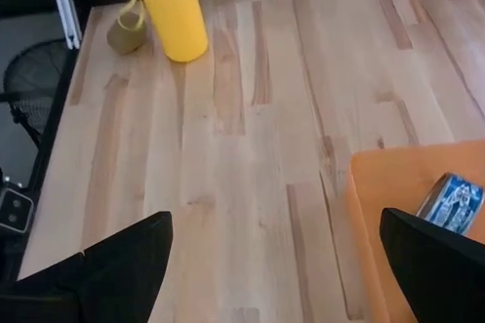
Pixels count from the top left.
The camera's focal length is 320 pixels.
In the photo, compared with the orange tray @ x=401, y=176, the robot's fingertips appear lower.
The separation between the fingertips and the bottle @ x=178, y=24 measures 42.2 cm.
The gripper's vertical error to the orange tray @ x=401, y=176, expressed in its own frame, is 7.7 cm down.
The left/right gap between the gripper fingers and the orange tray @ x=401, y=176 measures 16.0 cm right.
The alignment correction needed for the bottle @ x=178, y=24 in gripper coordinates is 11.8 cm left and 9.4 cm up.
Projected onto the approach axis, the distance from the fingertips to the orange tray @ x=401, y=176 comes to 24.6 cm.
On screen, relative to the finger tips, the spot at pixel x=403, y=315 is lower.
